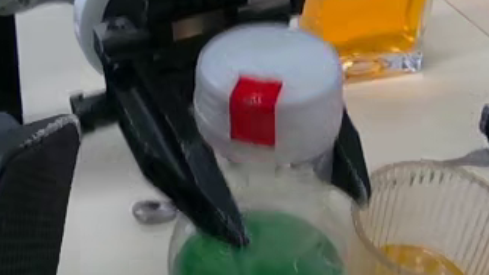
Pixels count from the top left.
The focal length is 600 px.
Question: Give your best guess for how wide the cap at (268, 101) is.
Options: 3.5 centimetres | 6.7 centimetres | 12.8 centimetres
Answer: 3.5 centimetres

